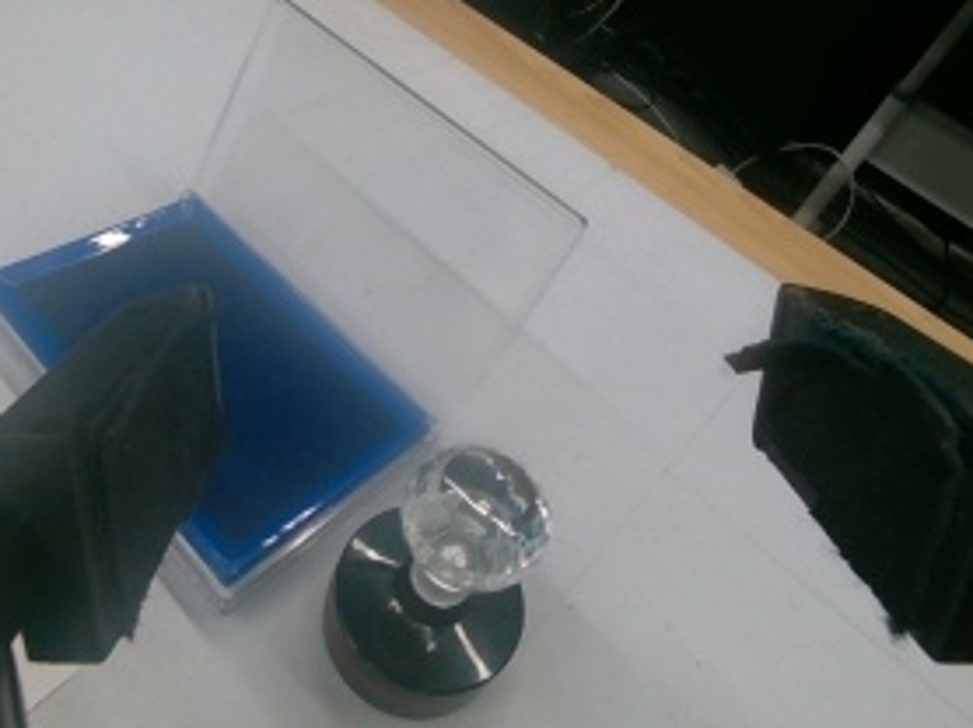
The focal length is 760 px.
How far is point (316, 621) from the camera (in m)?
0.213
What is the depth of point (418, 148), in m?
0.248
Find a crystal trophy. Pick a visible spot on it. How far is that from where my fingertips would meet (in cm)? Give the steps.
Where the fingertips would meet: at (489, 352), depth: about 11.2 cm
Crystal trophy: at (421, 614), depth: about 19.5 cm
Ahead = object depth - fingertip depth = 19.5 - 11.2 = 8.3 cm
Right of the fingertips: about -1.1 cm
Down from the fingertips: about 7.2 cm
Straight-line distance = sqrt(ahead^2 + right^2 + down^2) = sqrt(8.3^2 + (-1.1)^2 + 7.2^2) = 11.0 cm
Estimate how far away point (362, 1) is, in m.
0.479
